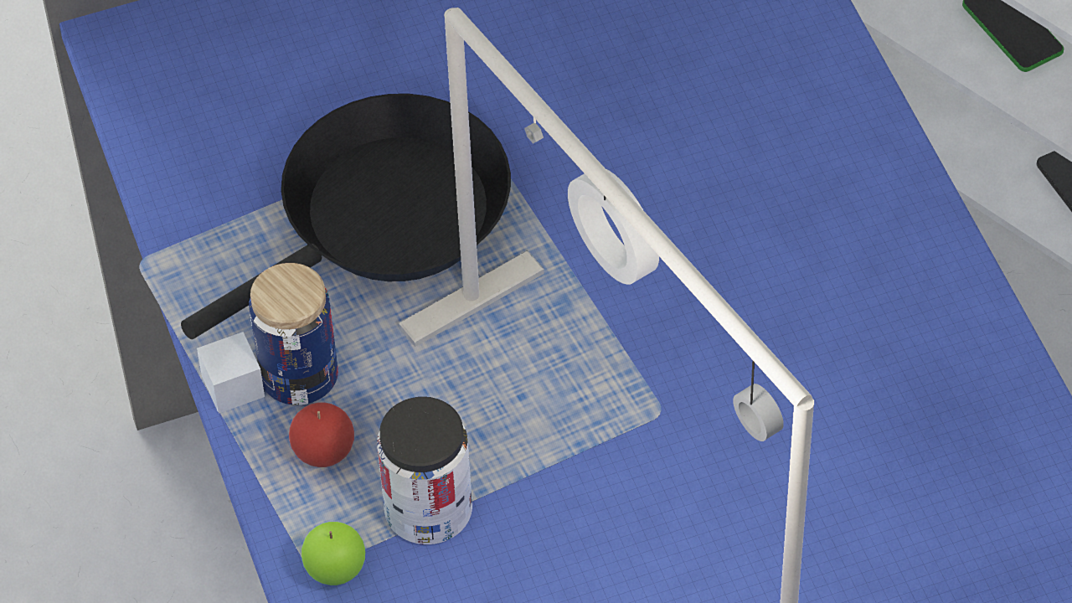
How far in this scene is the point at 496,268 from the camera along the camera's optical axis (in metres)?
3.417

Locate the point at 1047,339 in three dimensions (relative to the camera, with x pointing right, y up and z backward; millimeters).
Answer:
(671, -50, -4342)

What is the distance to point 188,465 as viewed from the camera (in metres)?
4.256

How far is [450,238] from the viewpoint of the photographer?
3.451m

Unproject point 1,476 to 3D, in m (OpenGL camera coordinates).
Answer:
(-0.687, -0.226, -4.252)

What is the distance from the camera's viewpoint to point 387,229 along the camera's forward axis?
346.0cm

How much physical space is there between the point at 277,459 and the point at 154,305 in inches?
33.15

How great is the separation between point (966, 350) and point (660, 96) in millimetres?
455

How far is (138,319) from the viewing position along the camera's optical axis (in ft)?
13.478

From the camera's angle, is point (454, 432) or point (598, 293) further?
point (598, 293)

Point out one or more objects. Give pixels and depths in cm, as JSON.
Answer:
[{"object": "nut", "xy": [533, 132], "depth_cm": 299.5}]

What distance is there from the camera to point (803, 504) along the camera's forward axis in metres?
2.899

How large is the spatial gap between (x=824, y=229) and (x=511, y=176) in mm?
336

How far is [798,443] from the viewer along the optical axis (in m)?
2.819

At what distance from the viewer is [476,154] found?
3.499 m

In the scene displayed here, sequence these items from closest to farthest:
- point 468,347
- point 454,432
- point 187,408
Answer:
point 454,432 → point 468,347 → point 187,408

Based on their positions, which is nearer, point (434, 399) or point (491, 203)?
point (434, 399)

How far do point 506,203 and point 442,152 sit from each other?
13.1 centimetres
